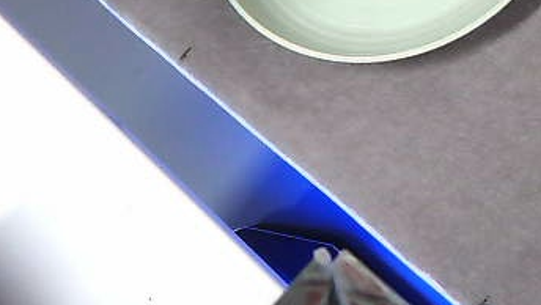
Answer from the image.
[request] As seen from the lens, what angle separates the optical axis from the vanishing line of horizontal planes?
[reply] 66 degrees
